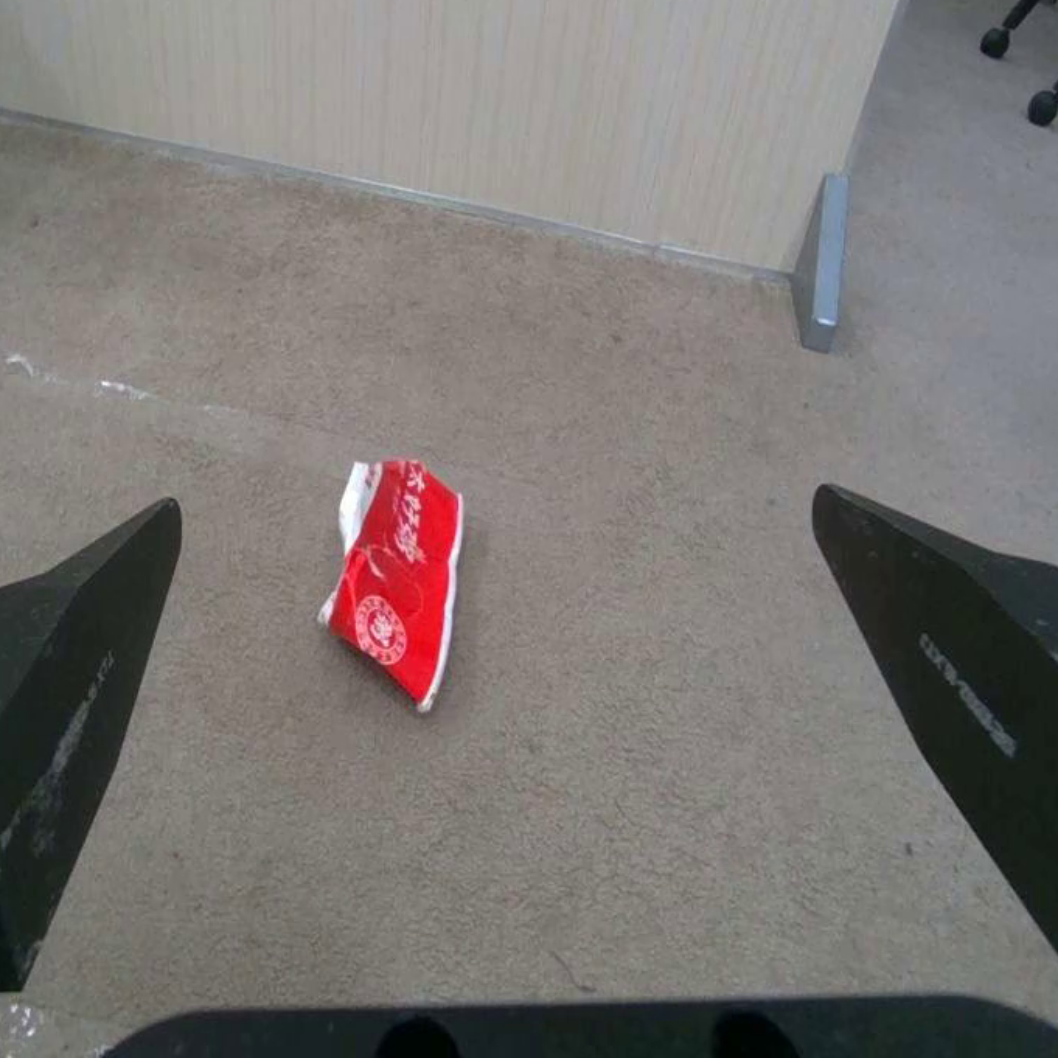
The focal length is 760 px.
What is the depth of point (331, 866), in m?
0.443
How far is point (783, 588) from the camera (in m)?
0.641
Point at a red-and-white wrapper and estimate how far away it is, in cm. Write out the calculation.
Pixel: (392, 602)
Edge pixels: (377, 661), (416, 461)
Apparent size = √((416 - 377)² + (661 - 461)²) = 204 px
Physical size ≈ 15.1 cm
Depth = focal length · physical size / apparent size = 760 · 15.1 / 204 = 56.3 cm
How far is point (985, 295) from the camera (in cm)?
104.8
